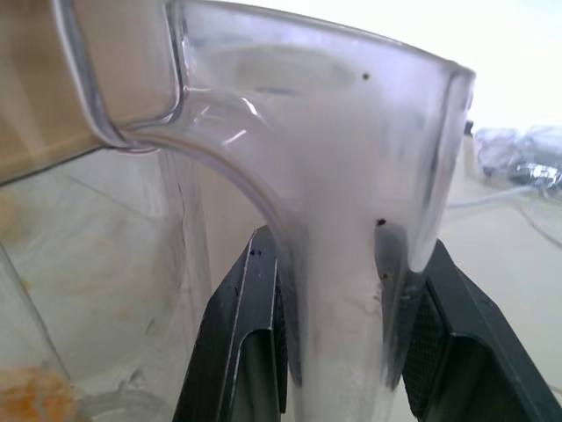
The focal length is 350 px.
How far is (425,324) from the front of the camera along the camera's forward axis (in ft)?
0.215

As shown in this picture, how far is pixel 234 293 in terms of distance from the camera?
0.066 meters

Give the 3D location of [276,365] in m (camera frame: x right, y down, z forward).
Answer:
(0.000, 0.030, 0.066)

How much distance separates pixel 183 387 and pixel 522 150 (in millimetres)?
491

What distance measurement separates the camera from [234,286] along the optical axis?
0.220 feet

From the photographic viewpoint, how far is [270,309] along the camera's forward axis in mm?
64

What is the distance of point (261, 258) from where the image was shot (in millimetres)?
73

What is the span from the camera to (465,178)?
0.423 m

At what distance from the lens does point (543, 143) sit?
1.377ft

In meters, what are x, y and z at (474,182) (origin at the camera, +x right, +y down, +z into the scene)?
(0.243, -0.034, 0.420)

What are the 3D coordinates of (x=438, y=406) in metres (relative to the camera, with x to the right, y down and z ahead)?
(0.030, 0.037, 0.064)

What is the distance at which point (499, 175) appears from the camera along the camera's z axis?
41.7 cm

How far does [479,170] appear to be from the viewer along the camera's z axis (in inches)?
16.60
